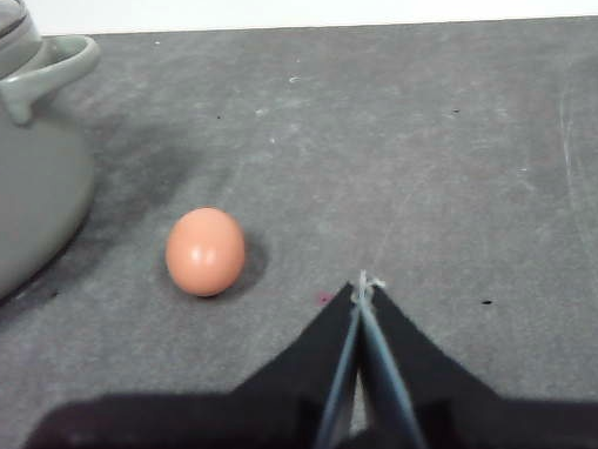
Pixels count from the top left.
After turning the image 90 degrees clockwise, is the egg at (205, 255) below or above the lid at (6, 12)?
below
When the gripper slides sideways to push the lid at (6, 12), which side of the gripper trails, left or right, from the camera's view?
right
